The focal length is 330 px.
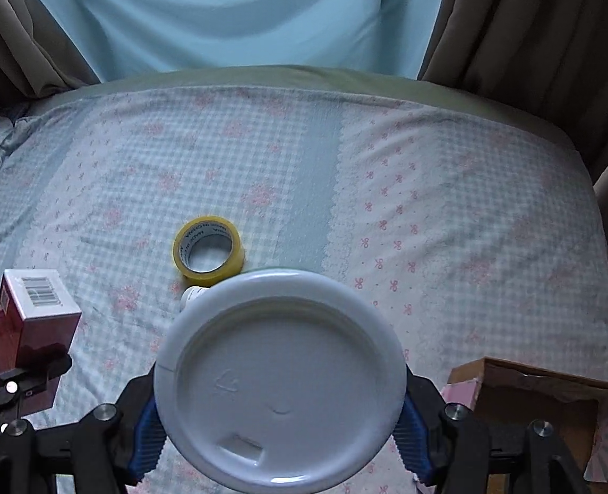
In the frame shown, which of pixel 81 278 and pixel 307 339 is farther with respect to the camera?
pixel 81 278

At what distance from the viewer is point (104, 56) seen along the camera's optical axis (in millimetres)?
801

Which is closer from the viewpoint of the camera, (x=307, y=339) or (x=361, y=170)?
(x=307, y=339)

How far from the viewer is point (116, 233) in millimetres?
461

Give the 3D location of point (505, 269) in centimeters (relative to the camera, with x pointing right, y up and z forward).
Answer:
(30.0, -3.0, 42.0)

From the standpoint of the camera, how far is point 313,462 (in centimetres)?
6.8

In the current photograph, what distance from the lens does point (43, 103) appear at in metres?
0.66

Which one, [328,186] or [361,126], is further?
[361,126]

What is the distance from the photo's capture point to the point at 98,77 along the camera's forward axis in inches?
34.32

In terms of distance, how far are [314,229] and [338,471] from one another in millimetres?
400

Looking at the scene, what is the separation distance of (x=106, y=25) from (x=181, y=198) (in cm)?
75.5

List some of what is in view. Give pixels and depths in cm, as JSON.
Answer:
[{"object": "white jar", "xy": [280, 378], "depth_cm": 7.0}]

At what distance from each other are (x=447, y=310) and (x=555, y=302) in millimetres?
201

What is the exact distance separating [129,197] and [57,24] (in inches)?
30.38

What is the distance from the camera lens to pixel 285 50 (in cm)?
78.4

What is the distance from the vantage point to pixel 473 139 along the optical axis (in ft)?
1.73

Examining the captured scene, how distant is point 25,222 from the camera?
0.48m

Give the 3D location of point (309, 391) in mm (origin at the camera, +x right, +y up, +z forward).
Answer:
(2, -33, 70)
